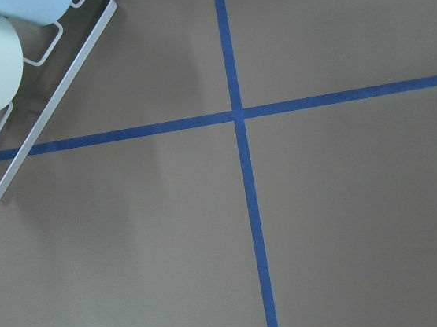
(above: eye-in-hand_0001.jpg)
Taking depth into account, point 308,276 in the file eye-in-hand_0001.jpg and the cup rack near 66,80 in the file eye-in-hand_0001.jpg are 0.295m apart.
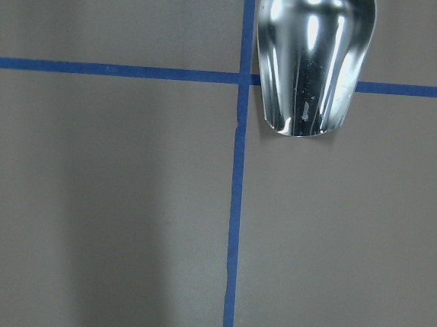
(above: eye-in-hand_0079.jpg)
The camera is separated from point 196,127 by 0.323m.
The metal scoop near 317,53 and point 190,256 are 0.216m apart.
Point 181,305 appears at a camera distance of 0.341m.
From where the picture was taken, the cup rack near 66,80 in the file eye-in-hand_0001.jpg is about 0.357m away.
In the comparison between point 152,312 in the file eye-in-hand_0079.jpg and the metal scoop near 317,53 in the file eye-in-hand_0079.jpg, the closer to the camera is the metal scoop near 317,53 in the file eye-in-hand_0079.jpg.
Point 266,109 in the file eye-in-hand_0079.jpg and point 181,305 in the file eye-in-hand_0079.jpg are 0.202m apart.
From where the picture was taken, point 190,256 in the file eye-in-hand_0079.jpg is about 0.337m away.
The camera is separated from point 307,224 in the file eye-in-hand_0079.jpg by 0.336m.
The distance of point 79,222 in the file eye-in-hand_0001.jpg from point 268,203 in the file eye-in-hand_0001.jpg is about 0.183m.
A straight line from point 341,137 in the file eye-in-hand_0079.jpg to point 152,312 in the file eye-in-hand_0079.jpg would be 0.245m long.
